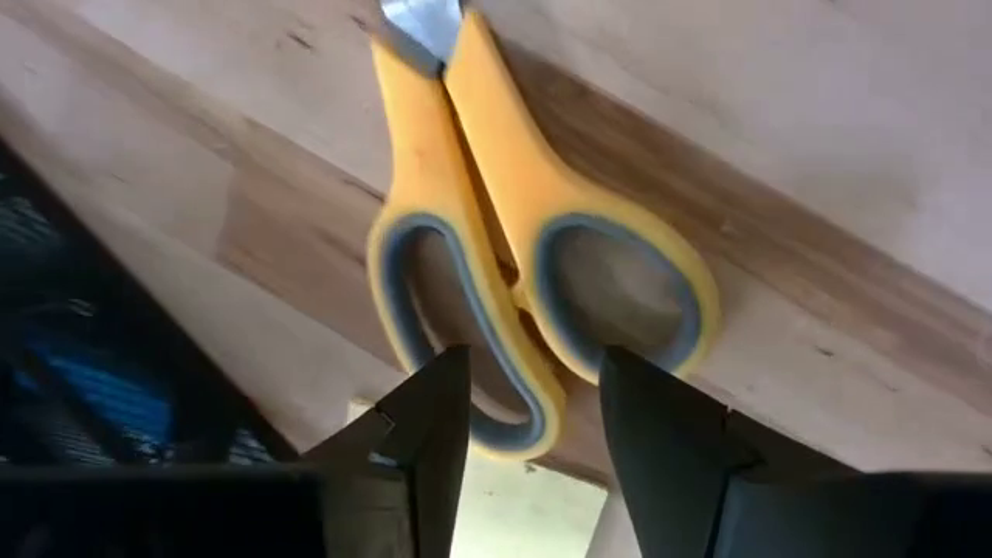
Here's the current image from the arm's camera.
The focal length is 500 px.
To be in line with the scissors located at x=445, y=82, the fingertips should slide 2.2 cm left.
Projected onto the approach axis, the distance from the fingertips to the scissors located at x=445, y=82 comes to 1.9 cm.
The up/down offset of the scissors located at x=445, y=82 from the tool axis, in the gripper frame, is 5.9 cm up.
